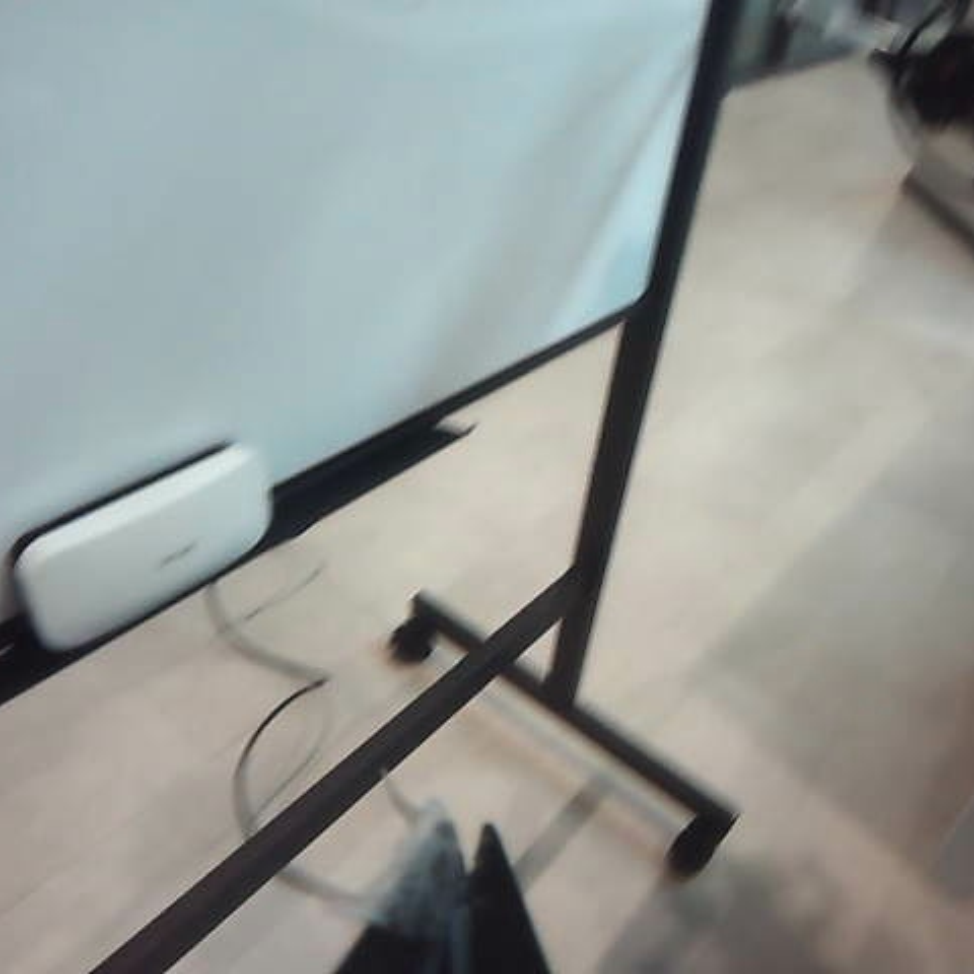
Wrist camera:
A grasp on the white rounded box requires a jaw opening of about 6 cm.
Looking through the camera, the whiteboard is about 45 cm away.
